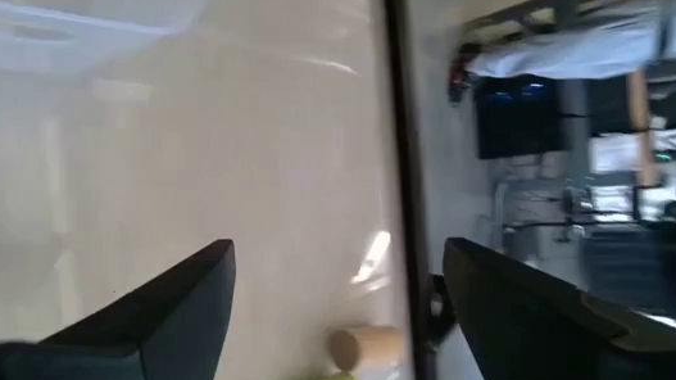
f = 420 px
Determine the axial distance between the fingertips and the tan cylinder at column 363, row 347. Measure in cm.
15.2

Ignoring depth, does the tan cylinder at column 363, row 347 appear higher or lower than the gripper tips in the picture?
lower

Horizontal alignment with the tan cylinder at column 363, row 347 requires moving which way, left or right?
right

